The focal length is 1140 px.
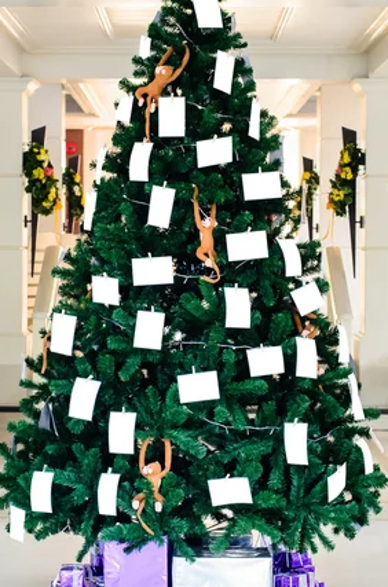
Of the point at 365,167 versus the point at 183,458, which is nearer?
the point at 183,458

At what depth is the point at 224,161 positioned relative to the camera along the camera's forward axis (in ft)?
13.3

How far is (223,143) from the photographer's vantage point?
4056 mm

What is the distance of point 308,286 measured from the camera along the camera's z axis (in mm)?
4084

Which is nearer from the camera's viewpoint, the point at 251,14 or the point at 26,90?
the point at 251,14

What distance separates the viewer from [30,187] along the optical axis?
8.76 m

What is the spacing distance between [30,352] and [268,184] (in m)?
5.33

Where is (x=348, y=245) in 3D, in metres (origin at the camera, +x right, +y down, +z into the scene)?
(1.51, -0.47, 11.11)

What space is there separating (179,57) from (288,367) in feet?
3.99

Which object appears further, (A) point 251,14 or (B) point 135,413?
(A) point 251,14

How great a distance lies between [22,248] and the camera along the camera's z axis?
8.90 meters

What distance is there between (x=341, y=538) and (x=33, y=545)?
1461 millimetres

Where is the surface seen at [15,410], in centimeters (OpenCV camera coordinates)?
(-138, 91, 877)

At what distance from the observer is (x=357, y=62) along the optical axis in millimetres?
8667

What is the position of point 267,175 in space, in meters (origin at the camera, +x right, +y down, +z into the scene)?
(0.26, -0.43, 4.08)

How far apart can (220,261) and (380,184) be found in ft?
16.5

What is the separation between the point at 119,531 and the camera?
4001 millimetres

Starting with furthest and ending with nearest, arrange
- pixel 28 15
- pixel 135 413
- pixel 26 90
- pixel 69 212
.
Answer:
pixel 69 212 > pixel 26 90 > pixel 28 15 > pixel 135 413

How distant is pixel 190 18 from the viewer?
4.22m

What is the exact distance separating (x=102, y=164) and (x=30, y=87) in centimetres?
470

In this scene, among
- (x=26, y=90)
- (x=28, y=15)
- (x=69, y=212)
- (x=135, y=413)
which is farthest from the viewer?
(x=69, y=212)

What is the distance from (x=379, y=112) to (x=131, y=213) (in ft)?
16.5

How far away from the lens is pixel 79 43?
8.42m
